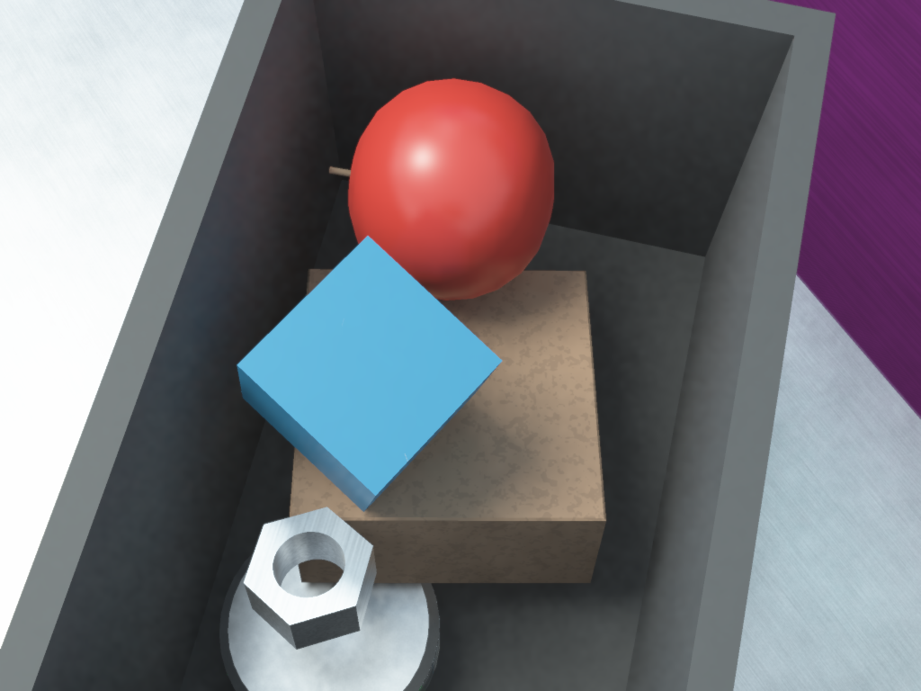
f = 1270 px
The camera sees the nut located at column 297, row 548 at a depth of 437 mm.
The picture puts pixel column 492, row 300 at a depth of 498 mm.
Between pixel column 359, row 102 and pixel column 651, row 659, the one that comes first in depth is pixel column 651, row 659.
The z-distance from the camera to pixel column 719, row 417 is 409 mm.
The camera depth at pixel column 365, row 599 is 430 mm.
